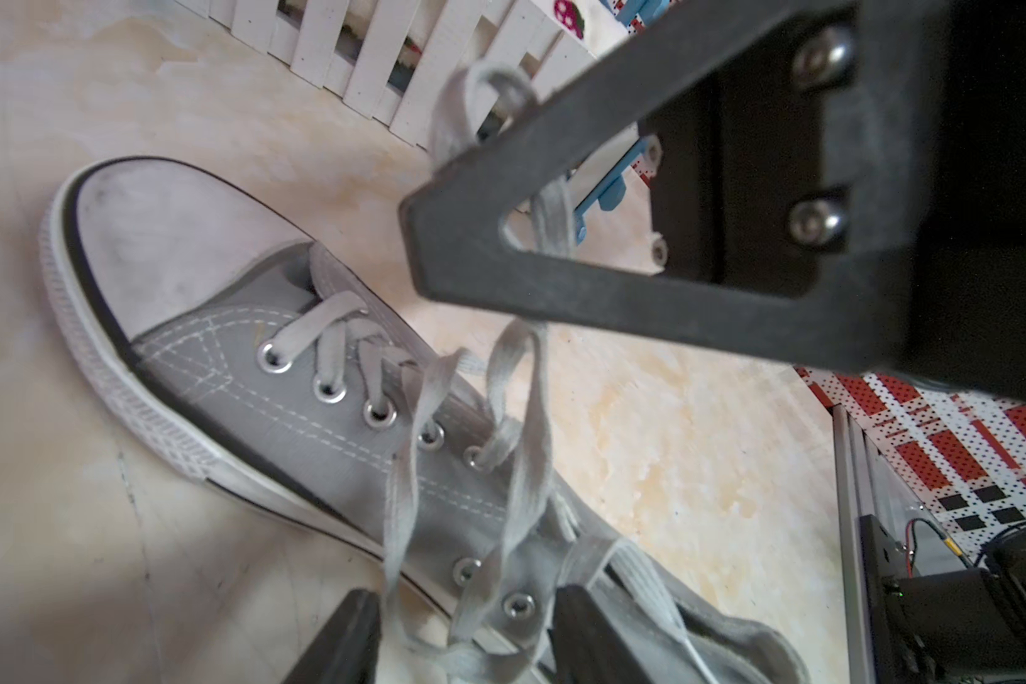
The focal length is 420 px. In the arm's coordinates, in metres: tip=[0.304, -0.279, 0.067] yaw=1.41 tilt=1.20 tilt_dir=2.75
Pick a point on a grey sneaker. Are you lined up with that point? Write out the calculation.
Grey sneaker: pixel (244, 354)
Where the gripper would land if lowered vertically: (370, 645)
Offset right in the image ≈ -0.061 m
Offset up in the image ≈ 0.055 m
Image right, in the arm's axes = (cos(yaw), sin(yaw)) = (cos(1.41), sin(1.41)) = (0.160, 0.987)
Image up, in the arm's axes = (-sin(yaw), cos(yaw)) = (-0.987, 0.160)
Move = offset right × image right + offset up × image up = -0.061 × (0.160, 0.987) + 0.055 × (-0.987, 0.160) = (-0.064, -0.051) m
Goal = tip + move = (0.304, -0.279) + (-0.064, -0.051) = (0.240, -0.330) m
Distance to move = √((-0.064)² + (-0.051)²) = 0.082 m
Lined up (within 0.02 m)? 0.082 ≥ 0.02, so no
